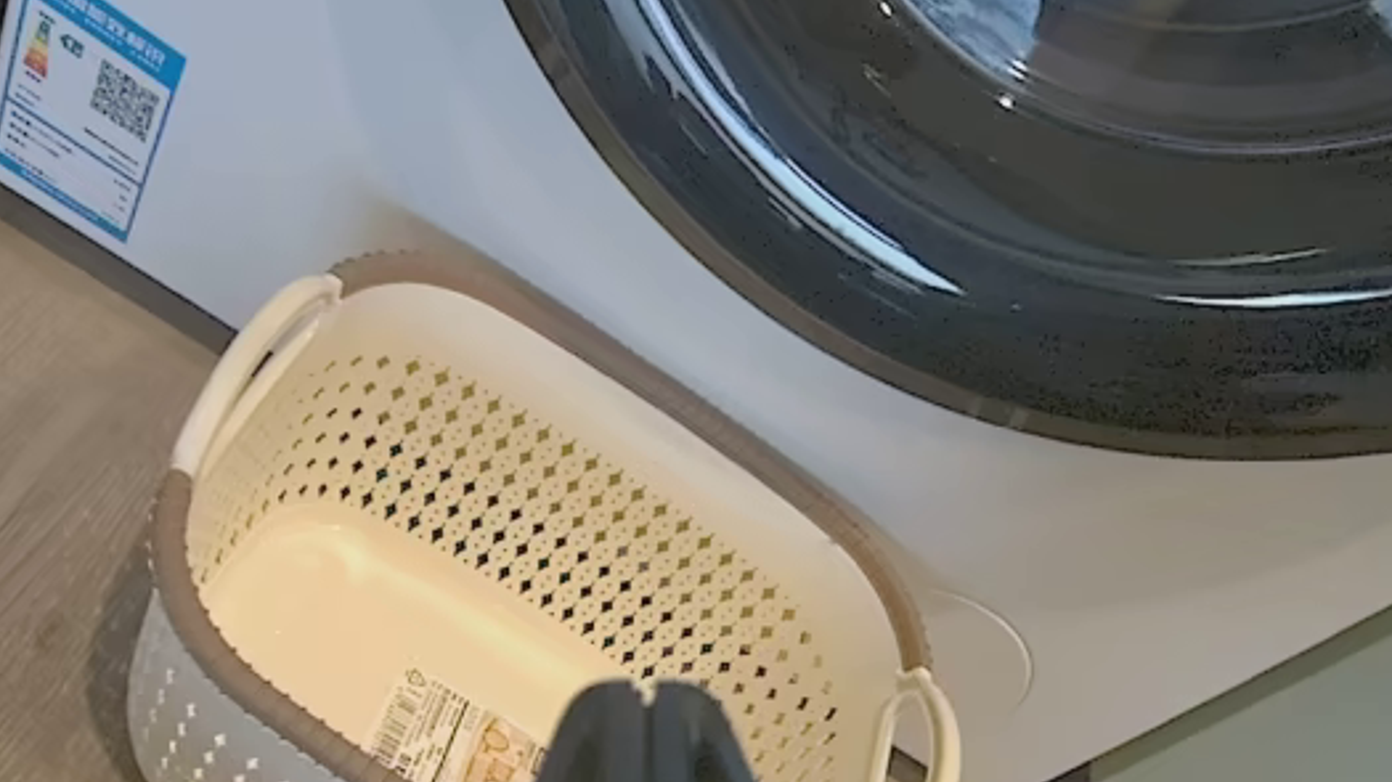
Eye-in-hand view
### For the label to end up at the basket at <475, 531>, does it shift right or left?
right

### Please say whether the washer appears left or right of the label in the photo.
right

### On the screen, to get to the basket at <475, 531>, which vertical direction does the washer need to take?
down

